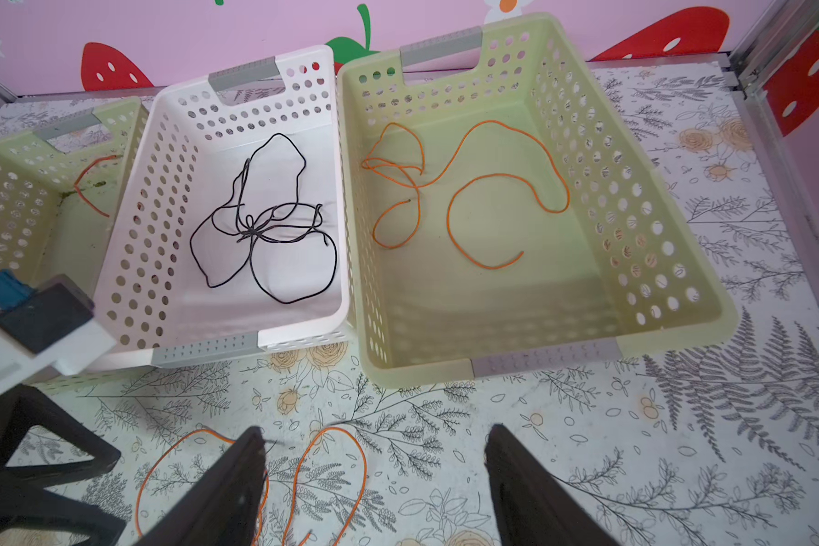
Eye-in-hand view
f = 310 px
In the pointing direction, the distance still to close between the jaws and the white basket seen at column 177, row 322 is 200 mm.
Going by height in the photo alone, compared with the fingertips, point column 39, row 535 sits lower.
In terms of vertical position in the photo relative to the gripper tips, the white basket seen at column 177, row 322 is further up.
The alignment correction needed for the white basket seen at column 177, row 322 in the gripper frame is 200 mm to the left and 102 mm down.
